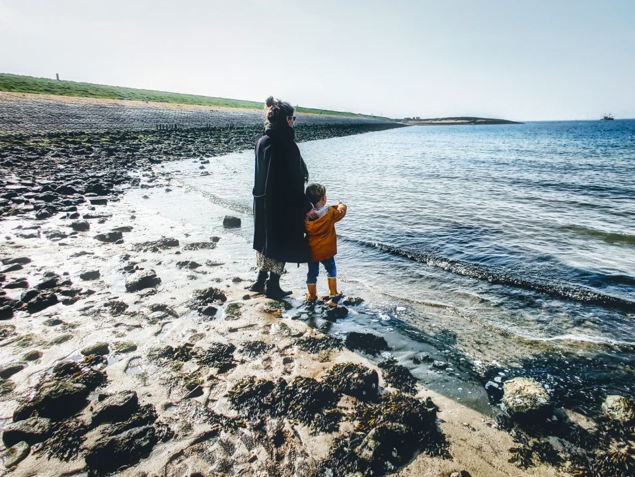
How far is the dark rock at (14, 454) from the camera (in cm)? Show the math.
Edge pixels: (3, 463), (28, 444)
Real size ≈ 26.3 cm
Size in the image = √((28 - 3)² + (463 - 444)²) = 31 px
Focal length ≈ 350 px
Distance = focal length × real size / size in the image = 350 × 26.3 / 31 = 296.9 cm
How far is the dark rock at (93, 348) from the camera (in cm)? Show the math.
Edge pixels: (80, 351), (109, 350)
Real size ≈ 34.6 cm
Size in the image = √((109 - 80)² + (351 - 350)²) = 29 px
Distance = focal length × real size / size in the image = 350 × 34.6 / 29 = 417.6 cm
